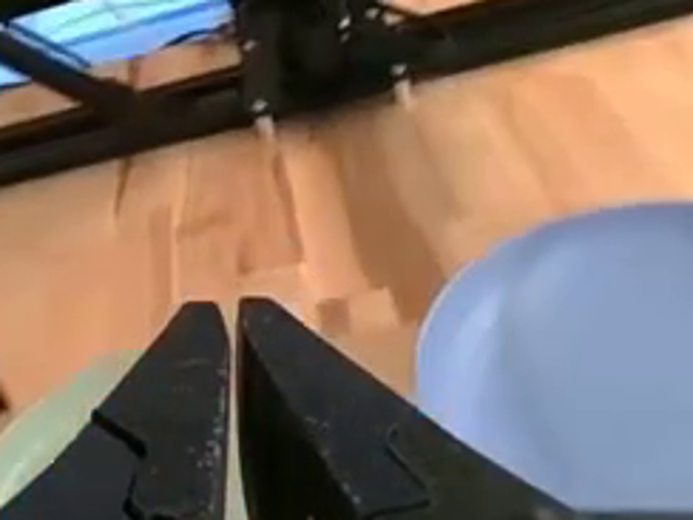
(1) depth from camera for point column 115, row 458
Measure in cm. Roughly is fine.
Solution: Roughly 7 centimetres
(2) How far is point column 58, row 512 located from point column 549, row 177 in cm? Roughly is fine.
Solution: Roughly 58 centimetres
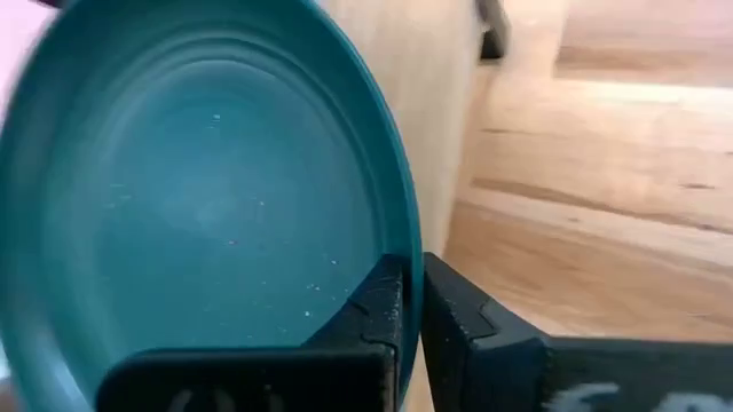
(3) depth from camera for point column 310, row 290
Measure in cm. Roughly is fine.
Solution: Roughly 12 centimetres
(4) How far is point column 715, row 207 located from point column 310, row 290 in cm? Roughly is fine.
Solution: Roughly 14 centimetres
